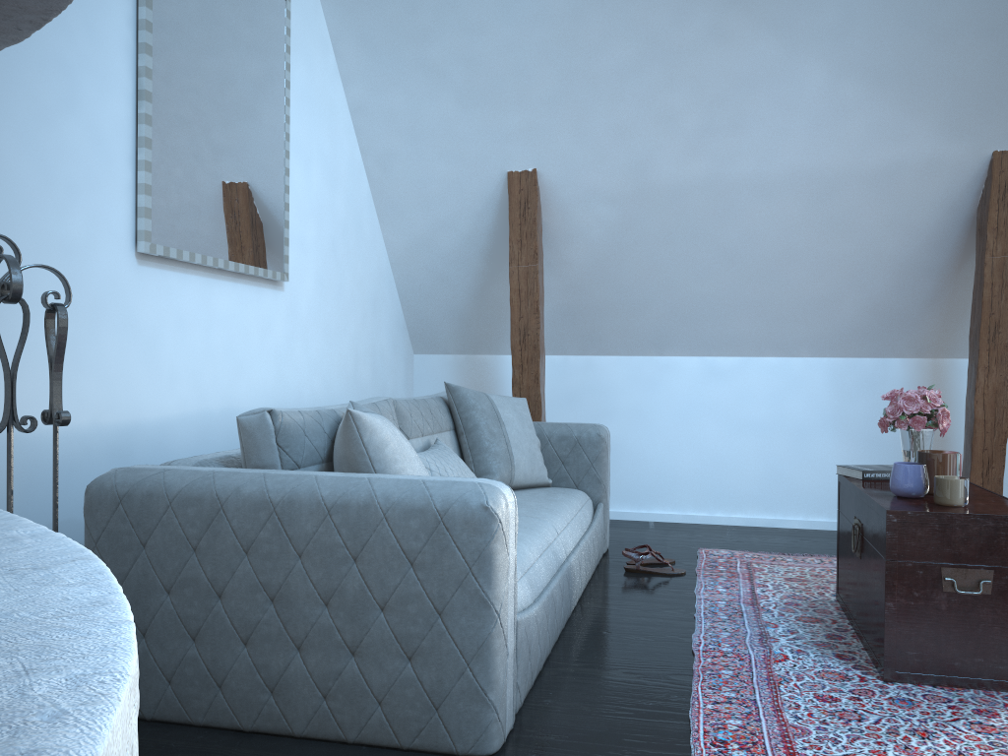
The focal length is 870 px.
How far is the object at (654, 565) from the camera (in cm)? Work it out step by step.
Opposite edges: (624, 565), (686, 572)
True size ≈ 26.7 cm
Apparent size = √((686 − 624)² + (572 − 565)²) = 62 px
Depth = focal length × true size ÷ apparent size = 870 × 26.7 ÷ 62 = 374.7 cm
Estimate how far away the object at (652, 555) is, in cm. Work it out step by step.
Opposite edges: (628, 558), (674, 559)
True size ≈ 20.7 cm
Apparent size = √((674 − 628)² + (559 − 558)²) = 46 px
Depth = focal length × true size ÷ apparent size = 870 × 20.7 ÷ 46 = 391.5 cm
